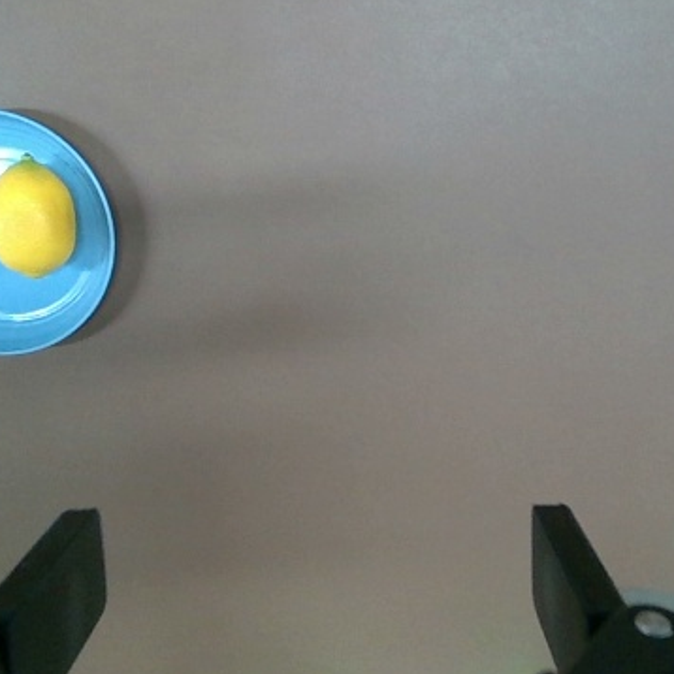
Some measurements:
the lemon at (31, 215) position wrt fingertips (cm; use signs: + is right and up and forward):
-23, +4, +37
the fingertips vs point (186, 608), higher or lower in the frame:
higher
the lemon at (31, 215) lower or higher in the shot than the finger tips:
higher
